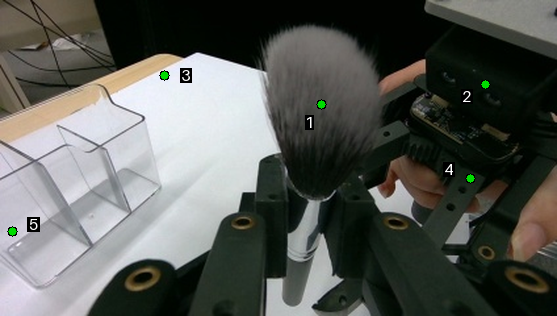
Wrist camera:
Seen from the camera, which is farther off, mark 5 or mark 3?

Mark 3 is farther.

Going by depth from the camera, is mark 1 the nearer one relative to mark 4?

yes

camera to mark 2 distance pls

Its depth is about 10 cm.

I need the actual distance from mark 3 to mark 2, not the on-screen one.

~49 cm

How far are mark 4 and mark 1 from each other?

Around 10 cm, point to point.

